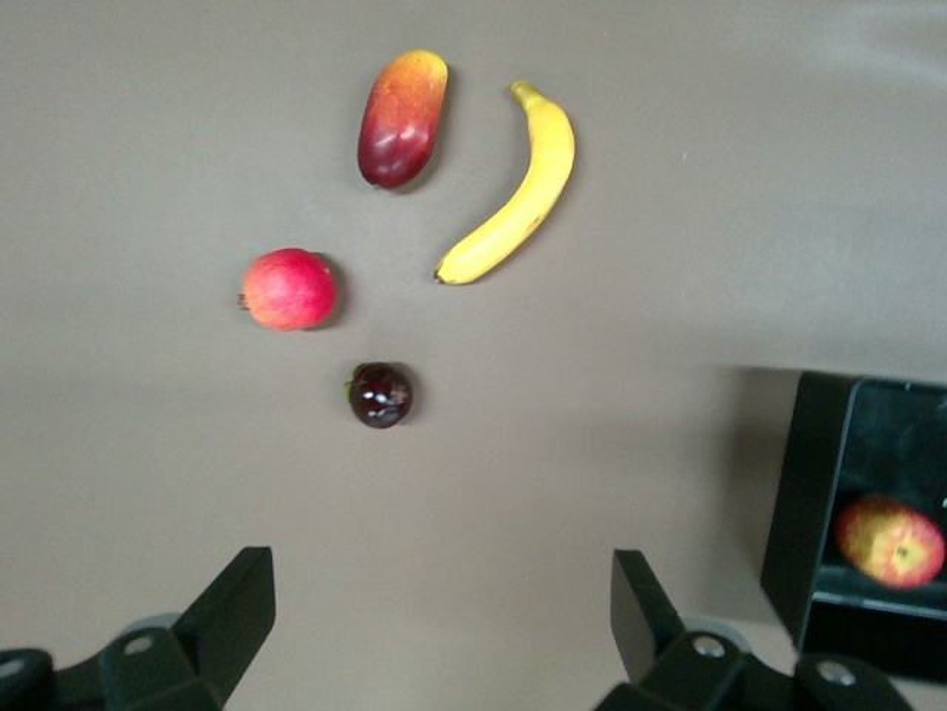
Query: Does a tool sliding straight from the pinkish-red round fruit at (287, 295) to the banana at (491, 243) move toward the image's right edge?
a. no b. yes
Result: b. yes
Query: Suppose the image is rotated so its right edge becomes the top edge. Would the banana at (491, 243) be above or below the pinkish-red round fruit at (287, 295)?
a. above b. below
Result: a. above
Query: To get closer to the small dark fruit at (379, 385), which way should the gripper slide sideways in the camera's view, left or right?
a. left b. right
Result: a. left
